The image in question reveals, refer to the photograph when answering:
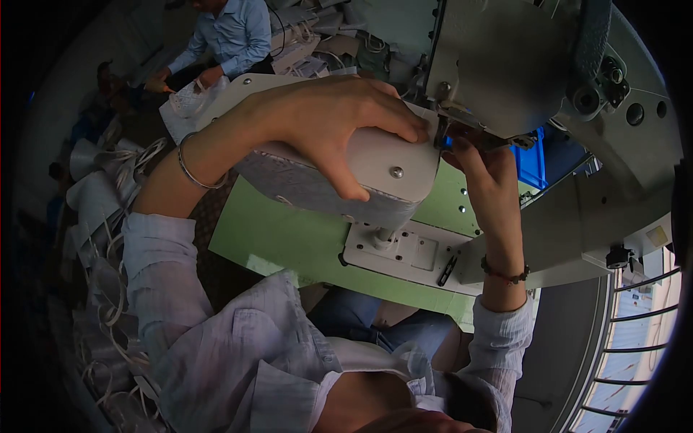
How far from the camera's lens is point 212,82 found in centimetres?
68.0

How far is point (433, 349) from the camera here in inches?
23.14

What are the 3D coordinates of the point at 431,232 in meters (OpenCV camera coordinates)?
(0.242, 0.051, 0.651)

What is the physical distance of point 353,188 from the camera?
0.197m

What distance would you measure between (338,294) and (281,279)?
0.229m

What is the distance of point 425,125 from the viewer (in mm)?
215

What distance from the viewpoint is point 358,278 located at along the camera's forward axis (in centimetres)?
63.0

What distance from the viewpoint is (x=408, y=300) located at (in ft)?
1.962

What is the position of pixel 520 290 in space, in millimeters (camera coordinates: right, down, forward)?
(207, 93, 204)

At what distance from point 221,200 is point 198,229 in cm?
14.1

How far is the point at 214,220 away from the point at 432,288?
0.766m

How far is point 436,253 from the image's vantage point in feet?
2.072

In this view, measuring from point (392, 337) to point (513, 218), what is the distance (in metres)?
0.567

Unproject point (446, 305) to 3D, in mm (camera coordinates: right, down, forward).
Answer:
(281, 267, 582)

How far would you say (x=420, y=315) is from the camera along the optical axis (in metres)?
0.672

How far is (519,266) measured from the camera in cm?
18.6

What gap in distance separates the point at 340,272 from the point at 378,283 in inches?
4.47

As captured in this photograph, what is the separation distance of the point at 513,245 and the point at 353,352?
244 millimetres
